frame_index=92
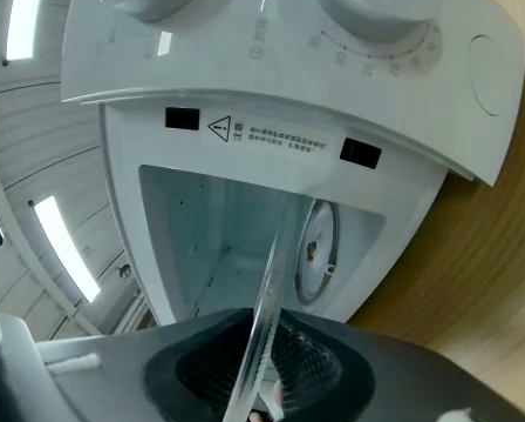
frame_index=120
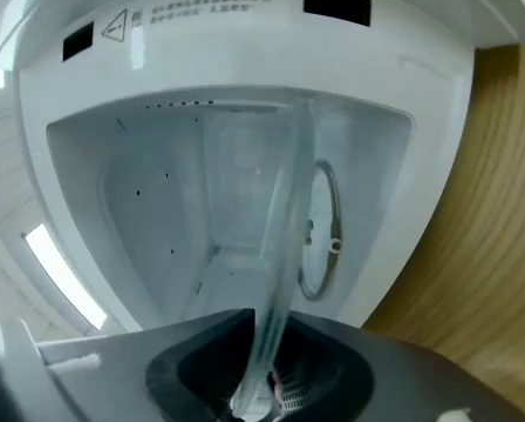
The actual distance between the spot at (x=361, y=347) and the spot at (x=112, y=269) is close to 170 mm.
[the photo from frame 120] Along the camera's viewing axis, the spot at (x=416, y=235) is 70 mm out.
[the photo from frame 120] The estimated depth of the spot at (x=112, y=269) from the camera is 110 mm.
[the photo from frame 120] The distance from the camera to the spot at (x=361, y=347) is 55 mm.
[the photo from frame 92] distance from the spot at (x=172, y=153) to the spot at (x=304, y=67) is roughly 84 mm
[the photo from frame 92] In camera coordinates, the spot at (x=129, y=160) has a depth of 103 mm.
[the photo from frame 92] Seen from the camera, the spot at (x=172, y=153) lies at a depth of 99 mm.
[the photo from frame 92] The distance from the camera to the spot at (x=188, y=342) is 59 mm.
